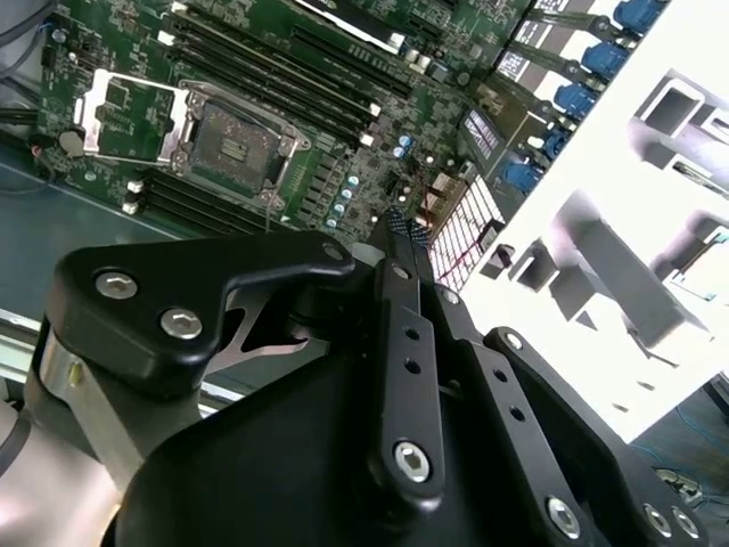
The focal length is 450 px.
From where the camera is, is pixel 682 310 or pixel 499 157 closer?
pixel 499 157

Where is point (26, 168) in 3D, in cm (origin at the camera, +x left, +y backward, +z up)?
(27.1, -36.0, 8.3)

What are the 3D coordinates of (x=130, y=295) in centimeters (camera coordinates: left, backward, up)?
(3.8, -7.3, -0.4)

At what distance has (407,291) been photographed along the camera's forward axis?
112 millimetres

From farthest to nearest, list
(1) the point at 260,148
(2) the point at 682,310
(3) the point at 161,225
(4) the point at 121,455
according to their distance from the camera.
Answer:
1. (3) the point at 161,225
2. (1) the point at 260,148
3. (2) the point at 682,310
4. (4) the point at 121,455

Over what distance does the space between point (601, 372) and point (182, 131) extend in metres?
0.467

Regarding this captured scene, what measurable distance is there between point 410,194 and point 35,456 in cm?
39.1

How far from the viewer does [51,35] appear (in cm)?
30.8

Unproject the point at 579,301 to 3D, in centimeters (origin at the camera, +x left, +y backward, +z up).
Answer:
(-18.7, -38.8, -2.6)

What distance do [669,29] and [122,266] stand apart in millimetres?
197

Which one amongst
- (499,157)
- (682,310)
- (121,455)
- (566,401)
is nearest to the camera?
(121,455)

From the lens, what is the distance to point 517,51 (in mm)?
281

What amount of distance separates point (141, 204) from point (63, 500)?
262 mm

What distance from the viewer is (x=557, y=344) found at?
0.463 meters

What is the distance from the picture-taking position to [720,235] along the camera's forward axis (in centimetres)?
37.1

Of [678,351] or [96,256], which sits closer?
[96,256]

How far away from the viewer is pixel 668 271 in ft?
1.296

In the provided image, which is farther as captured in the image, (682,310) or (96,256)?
(682,310)

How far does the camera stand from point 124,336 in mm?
67

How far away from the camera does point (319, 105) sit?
326 mm

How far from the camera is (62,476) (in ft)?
1.268

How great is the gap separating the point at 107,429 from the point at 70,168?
0.366m

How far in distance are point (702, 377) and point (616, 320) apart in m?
0.141
